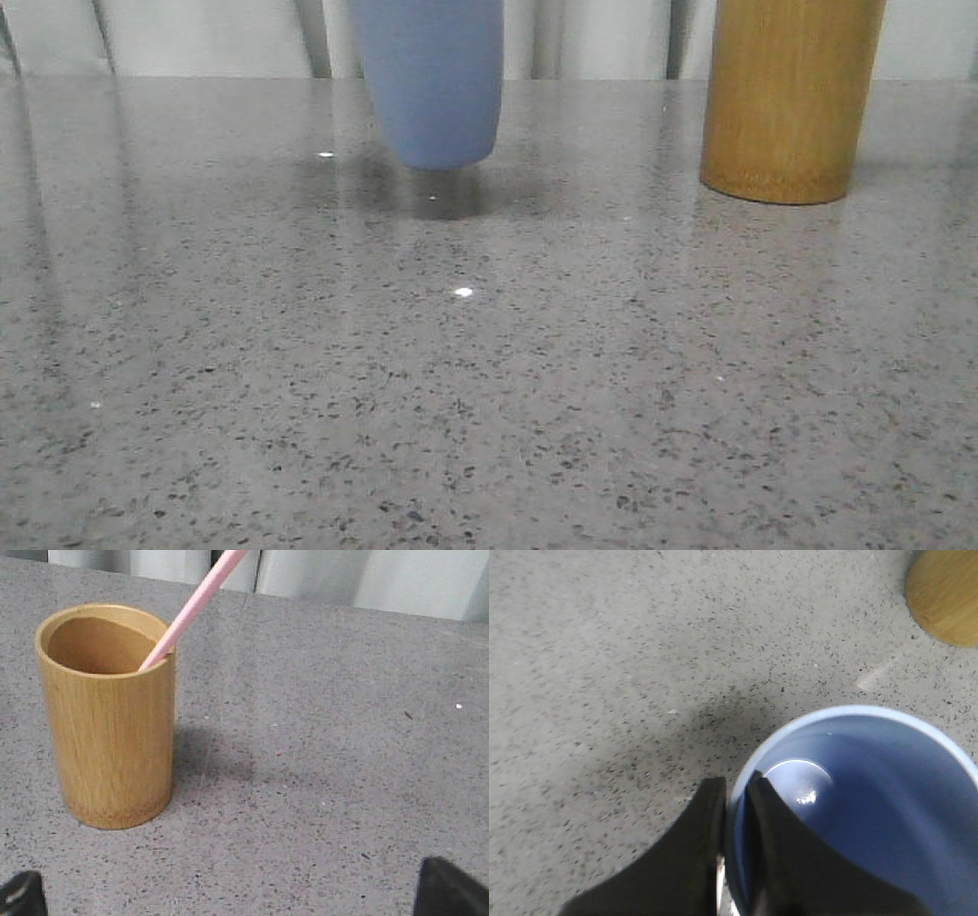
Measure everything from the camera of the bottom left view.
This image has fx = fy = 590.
true length of the yellow-brown bamboo cylinder at pixel (107, 718)	14.6cm
the yellow-brown bamboo cylinder at pixel (107, 718) measured width	7.5cm
true distance the pale pink chopstick at pixel (194, 598) to the yellow-brown bamboo cylinder at pixel (107, 718)	8.5cm
